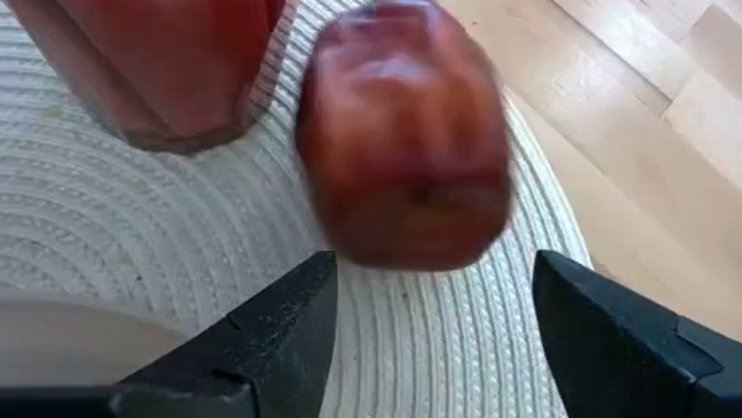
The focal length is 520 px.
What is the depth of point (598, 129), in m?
0.209
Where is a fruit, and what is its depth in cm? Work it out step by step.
Pixel: (405, 132)
Opposite edges: (296, 131), (508, 131)
Size in pixels = 508 − 296 = 212 px
Physical size ≈ 4.7 cm
Distance from the camera = focal length × physical size / size in pixels = 520 × 4.7 / 212 = 11.5 cm
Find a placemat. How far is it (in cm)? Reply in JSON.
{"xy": [32, 240], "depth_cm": 14.2}
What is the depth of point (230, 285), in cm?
15.0
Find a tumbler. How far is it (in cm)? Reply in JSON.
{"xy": [129, 0], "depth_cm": 9.1}
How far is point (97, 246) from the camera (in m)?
0.146
